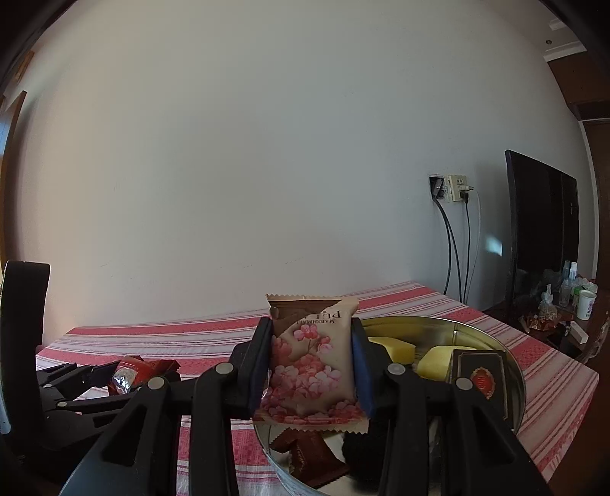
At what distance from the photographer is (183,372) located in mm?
326

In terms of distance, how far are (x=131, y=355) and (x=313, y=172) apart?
0.60 metres

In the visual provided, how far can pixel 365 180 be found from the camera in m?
0.57

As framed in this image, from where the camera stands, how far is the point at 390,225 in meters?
0.60

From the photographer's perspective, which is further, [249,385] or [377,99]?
[377,99]

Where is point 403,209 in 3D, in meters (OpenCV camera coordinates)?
(0.268, -0.146, 0.601)

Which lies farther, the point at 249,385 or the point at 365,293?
the point at 365,293

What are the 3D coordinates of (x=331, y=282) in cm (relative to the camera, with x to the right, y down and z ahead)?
(6.6, 5.2, 60.9)

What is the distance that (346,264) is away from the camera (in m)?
0.60

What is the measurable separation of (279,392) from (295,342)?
0.077 ft

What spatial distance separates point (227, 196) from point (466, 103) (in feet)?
2.96

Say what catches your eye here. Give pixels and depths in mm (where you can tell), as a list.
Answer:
- dark monitor (541, 233)
- cup (585, 303)
- wall socket (456, 189): 609 mm
- brown wrapped sweet (309, 454): 141 mm
- tin (512, 364)

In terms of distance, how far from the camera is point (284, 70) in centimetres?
48.5

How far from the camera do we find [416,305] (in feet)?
1.57

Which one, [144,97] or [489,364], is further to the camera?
[144,97]

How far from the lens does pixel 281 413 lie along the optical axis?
8.5 cm

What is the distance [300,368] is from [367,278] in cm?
55.2

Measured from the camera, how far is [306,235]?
578mm
